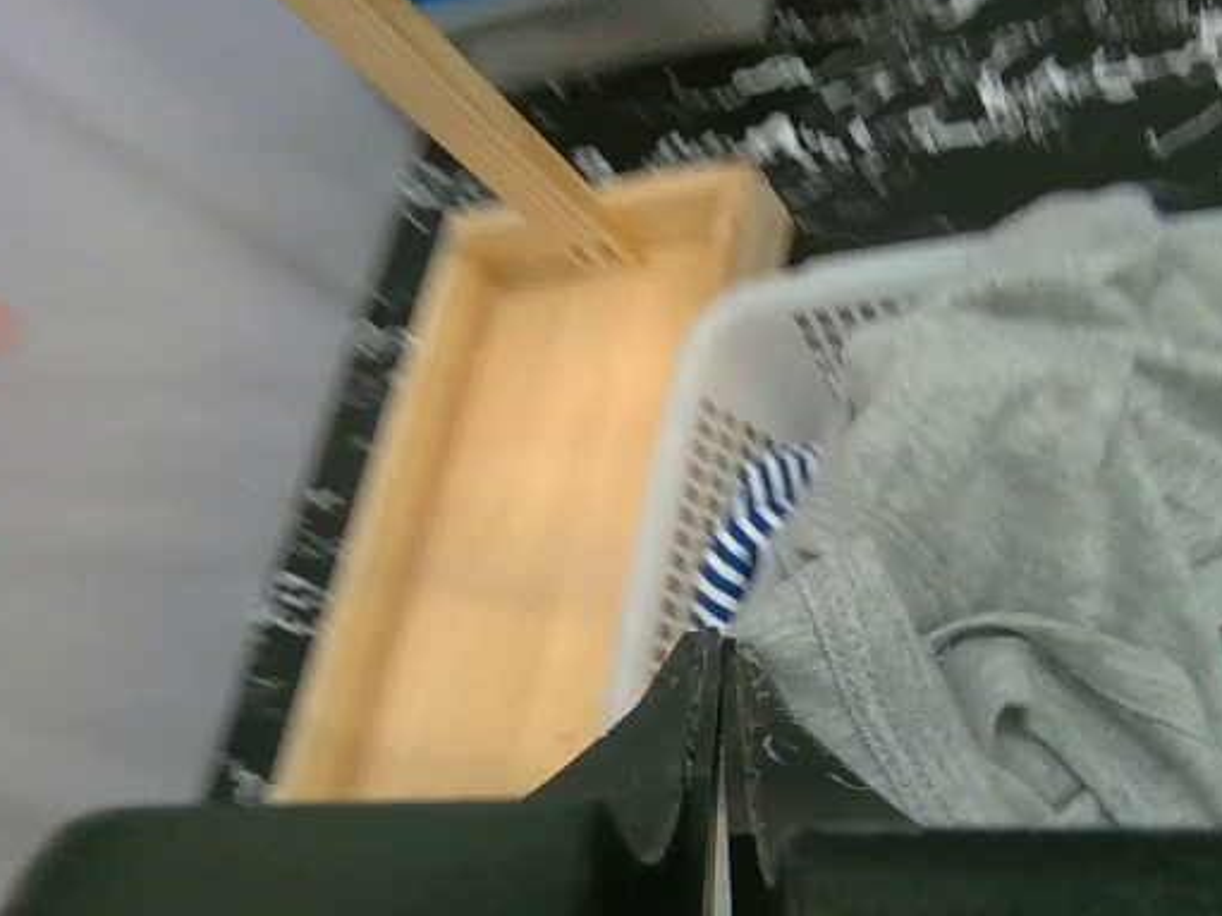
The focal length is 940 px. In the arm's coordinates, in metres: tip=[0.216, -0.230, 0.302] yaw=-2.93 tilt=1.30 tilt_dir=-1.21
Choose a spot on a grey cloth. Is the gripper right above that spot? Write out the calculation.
Grey cloth: pixel (1015, 572)
Spot straight below the gripper: (728, 665)
Error right in the image ≈ 0.030 m
Error up in the image ≈ 0.039 m
Image right, in the arm's axes = (cos(yaw), sin(yaw)) = (cos(-2.93), sin(-2.93)) = (-0.978, -0.210)
Image up, in the arm's axes = (-sin(yaw), cos(yaw)) = (0.210, -0.978)
Move = error right * image right + error up * image up = 0.030 * (-0.978, -0.210) + 0.039 * (0.210, -0.978) = (-0.021, -0.044) m
Target = tip + move = (0.216, -0.230) + (-0.021, -0.044) = (0.195, -0.274) m
Distance to move = sqrt((-0.021)^2 + (-0.044)^2) = 0.049 m
Lined up (within 0.02 m)? 0.049 >= 0.02, so no
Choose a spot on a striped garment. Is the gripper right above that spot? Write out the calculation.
Striped garment: pixel (776, 474)
Spot straight below the gripper: (728, 665)
Error right in the image ≈ -0.094 m (measured in the arm's xy plane; from this camera angle, the point appears right of the landing spot)
Error up in the image ≈ 0.150 m
Image right, in the arm's axes = (cos(yaw), sin(yaw)) = (cos(-2.93), sin(-2.93)) = (-0.978, -0.210)
Image up, in the arm's axes = (-sin(yaw), cos(yaw)) = (0.210, -0.978)
Move = error right * image right + error up * image up = -0.094 * (-0.978, -0.210) + 0.150 * (0.210, -0.978) = (0.123, -0.127) m
Target = tip + move = (0.216, -0.230) + (0.123, -0.127) = (0.339, -0.357) m
Distance to move = sqrt(0.123^2 + (-0.127)^2) = 0.177 m
Lined up (within 0.02 m)? 0.177 >= 0.02, so no
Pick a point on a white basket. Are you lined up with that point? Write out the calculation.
White basket: pixel (761, 362)
Spot straight below the gripper: (728, 665)
Error right in the image ≈ -0.096 m (measured in the arm's xy plane; from this camera angle, the point appears right of the landing spot)
Error up in the image ≈ 0.205 m
Image right, in the arm's axes = (cos(yaw), sin(yaw)) = (cos(-2.93), sin(-2.93)) = (-0.978, -0.210)
Image up, in the arm's axes = (-sin(yaw), cos(yaw)) = (0.210, -0.978)
Move = error right * image right + error up * image up = -0.096 * (-0.978, -0.210) + 0.205 * (0.210, -0.978) = (0.137, -0.180) m
Target = tip + move = (0.216, -0.230) + (0.137, -0.180) = (0.353, -0.410) m
Distance to move = sqrt(0.137^2 + (-0.180)^2) = 0.226 m
Lined up (within 0.02 m)? 0.226 >= 0.02, so no
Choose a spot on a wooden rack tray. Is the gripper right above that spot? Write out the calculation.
Wooden rack tray: pixel (457, 673)
Spot straight below the gripper: (728, 665)
Error right in the image ≈ -0.338 m
Error up in the image ≈ 0.102 m
Image right, in the arm's axes = (cos(yaw), sin(yaw)) = (cos(-2.93), sin(-2.93)) = (-0.978, -0.210)
Image up, in the arm's axes = (-sin(yaw), cos(yaw)) = (0.210, -0.978)
Move = error right * image right + error up * image up = -0.338 * (-0.978, -0.210) + 0.102 * (0.210, -0.978) = (0.352, -0.029) m
Target = tip + move = (0.216, -0.230) + (0.352, -0.029) = (0.568, -0.259) m
Distance to move = sqrt(0.352^2 + (-0.029)^2) = 0.353 m
Lined up (within 0.02 m)? 0.353 >= 0.02, so no
